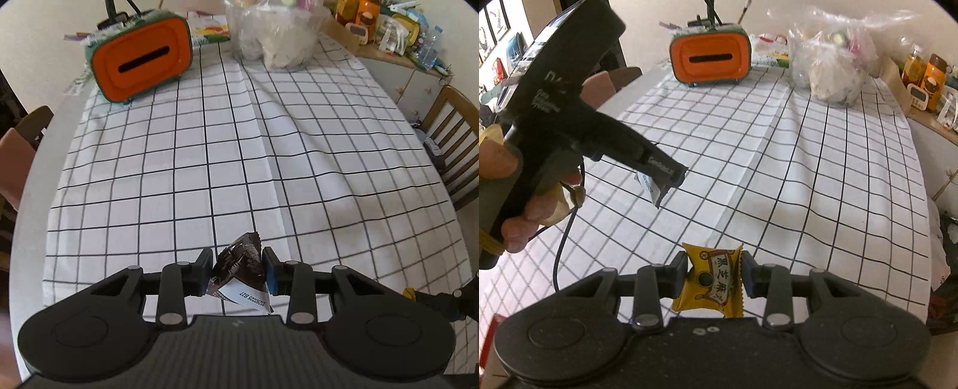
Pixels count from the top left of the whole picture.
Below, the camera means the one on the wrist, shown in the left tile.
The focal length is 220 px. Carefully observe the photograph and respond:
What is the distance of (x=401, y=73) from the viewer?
0.502 metres

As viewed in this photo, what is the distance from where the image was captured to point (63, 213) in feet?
0.864

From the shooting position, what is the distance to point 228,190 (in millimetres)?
280

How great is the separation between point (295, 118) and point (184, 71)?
0.767 ft

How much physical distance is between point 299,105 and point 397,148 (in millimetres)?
197

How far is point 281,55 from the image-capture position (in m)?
0.375

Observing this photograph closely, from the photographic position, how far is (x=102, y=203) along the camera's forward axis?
0.893 feet

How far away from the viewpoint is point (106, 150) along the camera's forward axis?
0.316 meters

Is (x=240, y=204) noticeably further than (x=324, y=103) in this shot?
No

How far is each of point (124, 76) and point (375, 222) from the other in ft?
1.491

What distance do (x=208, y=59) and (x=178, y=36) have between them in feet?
0.422

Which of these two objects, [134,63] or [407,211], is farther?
[134,63]

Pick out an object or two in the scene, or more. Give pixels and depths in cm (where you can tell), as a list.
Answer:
- dark brown snack packet [241,270]: 12.7 cm
- orange box [142,70]: 32.6 cm
- clear plastic bag [275,39]

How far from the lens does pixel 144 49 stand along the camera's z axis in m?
0.295

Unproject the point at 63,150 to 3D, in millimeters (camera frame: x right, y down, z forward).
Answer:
(-328, -92, 323)

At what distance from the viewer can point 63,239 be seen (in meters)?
0.245

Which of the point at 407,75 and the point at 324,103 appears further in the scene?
the point at 407,75

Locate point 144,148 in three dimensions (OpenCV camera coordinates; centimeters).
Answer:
(-14.1, -7.9, 31.4)
